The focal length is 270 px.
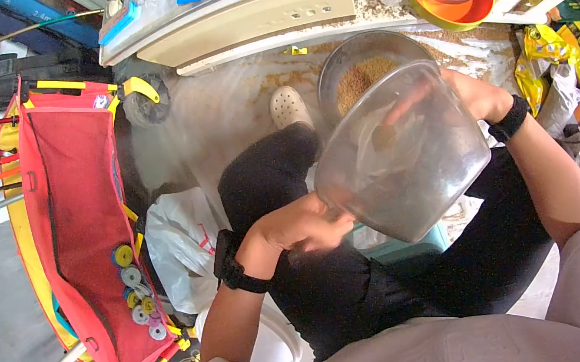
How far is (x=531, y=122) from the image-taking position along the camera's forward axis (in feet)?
0.654

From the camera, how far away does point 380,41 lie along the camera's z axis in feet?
2.008

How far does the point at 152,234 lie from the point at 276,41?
734 mm

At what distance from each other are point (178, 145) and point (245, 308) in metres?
0.774

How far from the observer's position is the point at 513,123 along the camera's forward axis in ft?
0.691

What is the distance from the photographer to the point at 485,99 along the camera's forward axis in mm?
219

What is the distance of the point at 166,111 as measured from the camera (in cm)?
93.5

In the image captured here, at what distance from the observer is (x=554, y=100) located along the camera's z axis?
1.554 feet

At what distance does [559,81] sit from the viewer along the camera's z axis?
0.432m

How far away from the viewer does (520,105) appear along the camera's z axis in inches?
7.96

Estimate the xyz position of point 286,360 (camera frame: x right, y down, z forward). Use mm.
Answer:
(-30, 557, 689)

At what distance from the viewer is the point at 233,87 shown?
2.767 ft

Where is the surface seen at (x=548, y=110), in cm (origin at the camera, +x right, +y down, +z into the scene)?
(78.7, -21.8, 50.4)

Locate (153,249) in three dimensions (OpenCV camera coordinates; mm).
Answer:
(-509, 253, 870)

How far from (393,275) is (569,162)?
1.063 ft

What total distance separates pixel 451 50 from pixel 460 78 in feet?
1.927

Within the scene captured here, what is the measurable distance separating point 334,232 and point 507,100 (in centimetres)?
25.2
